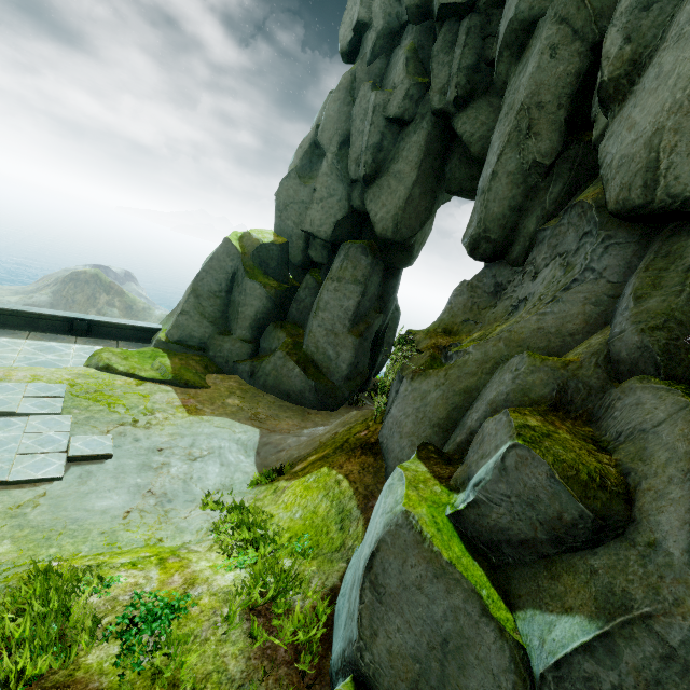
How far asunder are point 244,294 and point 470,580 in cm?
1388

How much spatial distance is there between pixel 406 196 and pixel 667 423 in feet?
36.6

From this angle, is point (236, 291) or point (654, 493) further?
point (236, 291)

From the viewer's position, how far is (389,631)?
3.17 metres

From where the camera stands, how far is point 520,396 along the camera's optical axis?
4430 mm

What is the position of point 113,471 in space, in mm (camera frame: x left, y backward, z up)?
(4965, -7406, -2719)

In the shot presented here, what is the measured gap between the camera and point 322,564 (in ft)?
17.0

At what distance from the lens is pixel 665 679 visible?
2070 millimetres

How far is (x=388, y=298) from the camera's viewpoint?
14.8m

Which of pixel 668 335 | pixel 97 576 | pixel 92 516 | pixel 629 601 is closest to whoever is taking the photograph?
pixel 629 601

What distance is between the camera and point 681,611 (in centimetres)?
207

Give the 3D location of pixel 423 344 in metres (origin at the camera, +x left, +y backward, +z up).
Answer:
(-1.84, -8.13, 0.01)

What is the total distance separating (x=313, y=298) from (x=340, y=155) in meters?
5.92

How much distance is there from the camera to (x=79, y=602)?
12.6ft

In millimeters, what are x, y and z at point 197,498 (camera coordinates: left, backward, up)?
(3113, -7297, -3249)

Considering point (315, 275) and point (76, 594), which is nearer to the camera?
point (76, 594)

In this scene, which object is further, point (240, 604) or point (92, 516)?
point (92, 516)

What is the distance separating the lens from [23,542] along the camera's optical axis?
5305 mm

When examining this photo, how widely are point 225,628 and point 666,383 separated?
5.48 meters

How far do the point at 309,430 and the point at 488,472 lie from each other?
24.7 feet

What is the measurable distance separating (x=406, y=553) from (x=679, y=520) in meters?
2.05

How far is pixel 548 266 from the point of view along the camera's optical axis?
661cm

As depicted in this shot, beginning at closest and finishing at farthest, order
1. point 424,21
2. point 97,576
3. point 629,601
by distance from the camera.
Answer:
point 629,601, point 97,576, point 424,21
